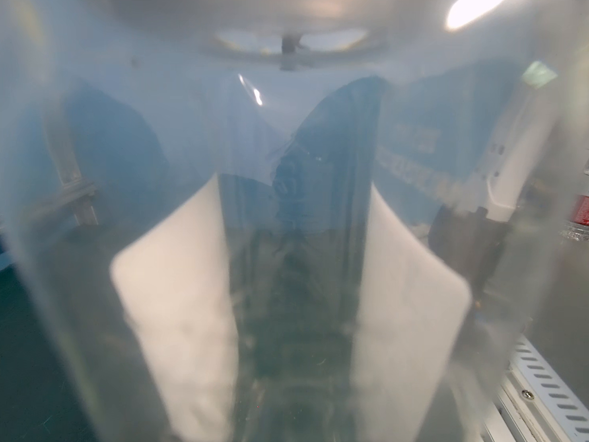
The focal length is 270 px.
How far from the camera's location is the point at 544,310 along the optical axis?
15.14 inches

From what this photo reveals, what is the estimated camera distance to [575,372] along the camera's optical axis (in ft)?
0.982

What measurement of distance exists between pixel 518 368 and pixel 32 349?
0.566 metres

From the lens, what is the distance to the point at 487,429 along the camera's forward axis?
0.808 ft

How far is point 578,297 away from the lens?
0.414 m

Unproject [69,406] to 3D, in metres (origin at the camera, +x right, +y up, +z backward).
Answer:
(-0.219, -0.168, -0.250)

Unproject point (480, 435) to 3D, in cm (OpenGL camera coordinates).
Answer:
(17.3, -18.7, -24.1)

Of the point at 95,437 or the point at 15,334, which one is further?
the point at 15,334

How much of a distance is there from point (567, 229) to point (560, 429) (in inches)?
19.62

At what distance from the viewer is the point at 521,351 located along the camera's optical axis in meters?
0.321

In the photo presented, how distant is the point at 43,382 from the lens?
0.882 ft

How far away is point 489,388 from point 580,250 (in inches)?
18.71

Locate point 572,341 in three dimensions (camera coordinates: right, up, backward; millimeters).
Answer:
(356, -144, -337)

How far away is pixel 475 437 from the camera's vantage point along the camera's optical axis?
0.239m

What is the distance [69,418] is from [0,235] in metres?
0.391

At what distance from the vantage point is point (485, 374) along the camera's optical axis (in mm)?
292

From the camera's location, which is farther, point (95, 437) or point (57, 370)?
point (57, 370)

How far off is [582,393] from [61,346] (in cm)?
58.5

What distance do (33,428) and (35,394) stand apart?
3.7cm

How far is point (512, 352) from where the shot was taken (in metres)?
0.319
